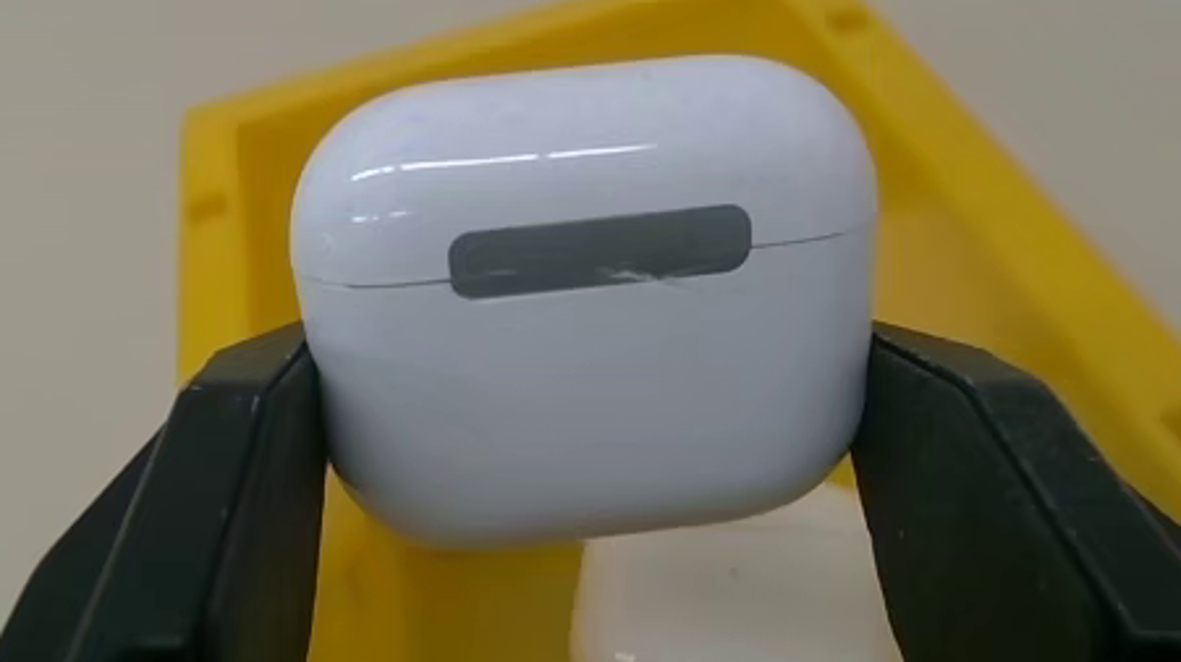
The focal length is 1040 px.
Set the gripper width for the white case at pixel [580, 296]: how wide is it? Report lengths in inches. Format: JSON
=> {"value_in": 1.9}
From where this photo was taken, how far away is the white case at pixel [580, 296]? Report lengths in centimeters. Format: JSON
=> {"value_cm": 8.4}
